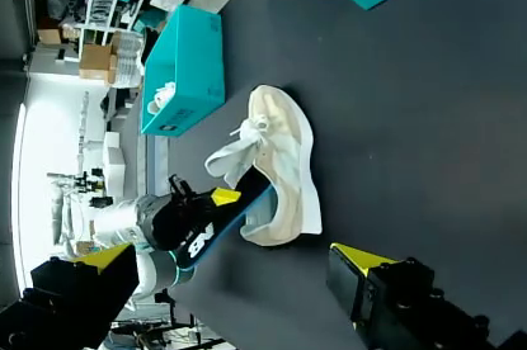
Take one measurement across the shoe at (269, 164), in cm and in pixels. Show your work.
True size ≈ 16.0 cm
Endpoints: (209, 171), (309, 161)
Size in the image = √((309 - 209)² + (171 - 161)²) = 100 px
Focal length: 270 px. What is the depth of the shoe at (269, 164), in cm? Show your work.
Distance from the camera = focal length × true size / size in the image = 270 × 16.0 / 100 = 43.2 cm
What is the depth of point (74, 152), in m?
4.16
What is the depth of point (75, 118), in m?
4.26
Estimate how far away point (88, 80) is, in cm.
443.1
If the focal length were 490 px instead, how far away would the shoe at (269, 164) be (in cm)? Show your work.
Distance from the camera = focal length × true size / size in the image = 490 × 16.0 / 100 = 78.4 cm
